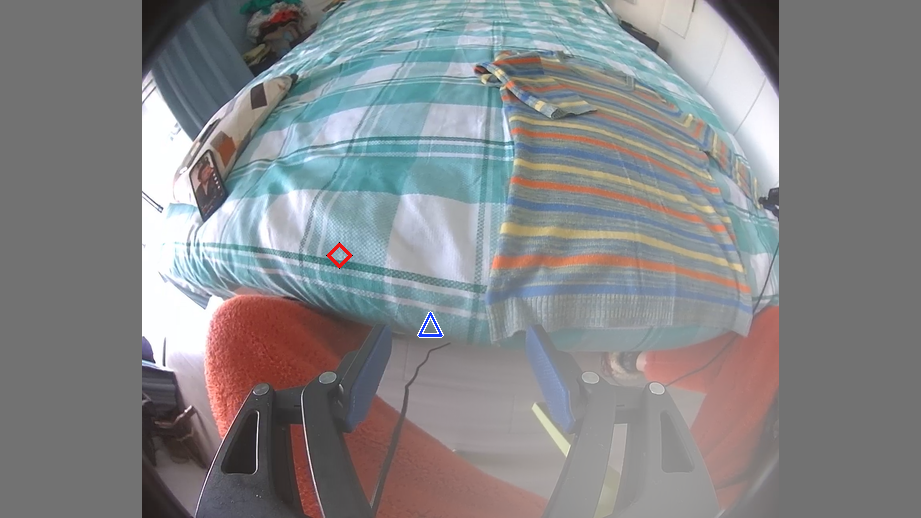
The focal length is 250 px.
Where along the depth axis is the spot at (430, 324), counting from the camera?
Approximately 207 millimetres
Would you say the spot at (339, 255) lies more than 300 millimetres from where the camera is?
No
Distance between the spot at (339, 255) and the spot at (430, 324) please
Approximately 102 millimetres
